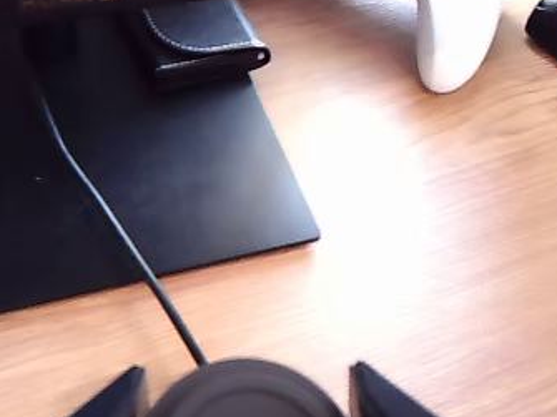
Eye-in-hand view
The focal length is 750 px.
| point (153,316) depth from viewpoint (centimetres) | 28 |
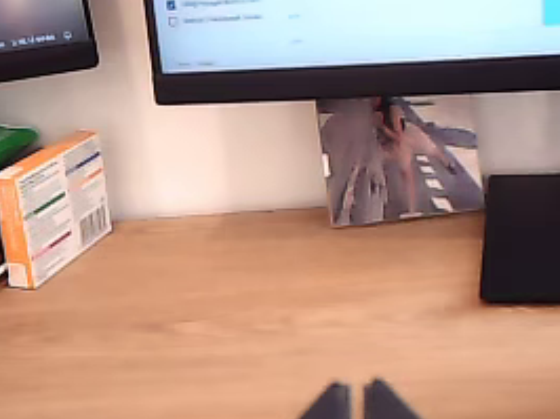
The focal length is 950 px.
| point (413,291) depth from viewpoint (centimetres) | 55 |
